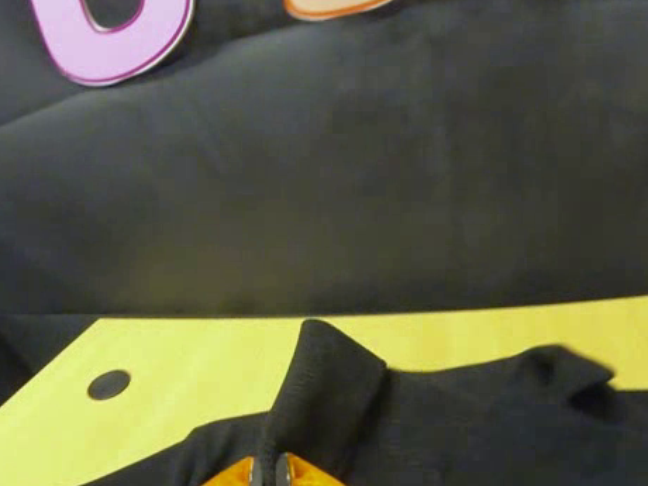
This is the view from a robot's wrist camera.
Input: Range to the black cloth wall at pixel (379, 161)? A rough figure will do.
Output: About 45 cm.
Input: How far off is the black cloth wall at pixel (379, 161) from the point at (368, 245)? A rough figure will do.
Output: About 11 cm.
Input: Let me know whether the point at (157, 348) is farther from the camera than 20 cm.
Output: Yes.
Input: Out of the point at (524, 286) and the point at (571, 159), which one is the farther away?
Output: The point at (524, 286).
Input: Tell me the distance between the point at (157, 348) and the point at (461, 102). A rough figure will do.
Output: About 42 cm.
Input: Estimate, in the real 3D scene, the distance from the point at (524, 286) to the point at (571, 159). A rough figure will do.
Output: About 16 cm.
